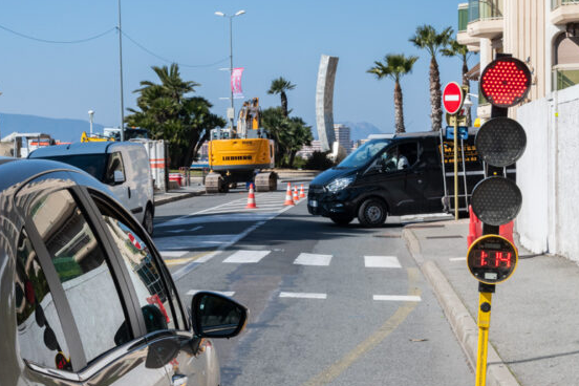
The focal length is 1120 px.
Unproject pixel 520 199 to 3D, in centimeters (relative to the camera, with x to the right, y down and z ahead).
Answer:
(130, 4, 638)

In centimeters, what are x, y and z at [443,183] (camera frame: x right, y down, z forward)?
(361, -23, 2664)

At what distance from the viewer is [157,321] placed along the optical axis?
3754mm

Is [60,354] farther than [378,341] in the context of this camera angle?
No

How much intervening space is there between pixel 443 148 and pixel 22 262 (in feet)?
78.6

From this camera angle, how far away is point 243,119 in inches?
2251

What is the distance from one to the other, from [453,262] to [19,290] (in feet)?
50.5

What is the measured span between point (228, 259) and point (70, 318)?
643 inches

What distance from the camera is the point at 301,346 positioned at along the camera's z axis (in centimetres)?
1049

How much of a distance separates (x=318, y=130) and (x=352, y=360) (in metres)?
69.2

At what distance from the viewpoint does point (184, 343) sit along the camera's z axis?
3.92 m

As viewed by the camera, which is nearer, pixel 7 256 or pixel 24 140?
pixel 7 256

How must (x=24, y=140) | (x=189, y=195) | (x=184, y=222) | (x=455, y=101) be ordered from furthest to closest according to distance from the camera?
(x=24, y=140) → (x=189, y=195) → (x=184, y=222) → (x=455, y=101)

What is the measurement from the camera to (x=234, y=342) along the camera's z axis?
1075cm

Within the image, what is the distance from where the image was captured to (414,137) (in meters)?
26.6

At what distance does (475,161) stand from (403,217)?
13.4 feet

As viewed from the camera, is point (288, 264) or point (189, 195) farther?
point (189, 195)

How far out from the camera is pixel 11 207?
2521 millimetres

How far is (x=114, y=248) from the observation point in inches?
136

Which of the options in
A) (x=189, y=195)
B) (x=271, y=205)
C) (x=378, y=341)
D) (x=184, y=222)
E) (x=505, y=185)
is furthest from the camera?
(x=189, y=195)

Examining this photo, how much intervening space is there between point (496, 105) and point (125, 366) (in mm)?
4346

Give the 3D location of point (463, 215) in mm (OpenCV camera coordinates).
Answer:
(4457, 583, 29119)

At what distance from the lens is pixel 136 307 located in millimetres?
3448
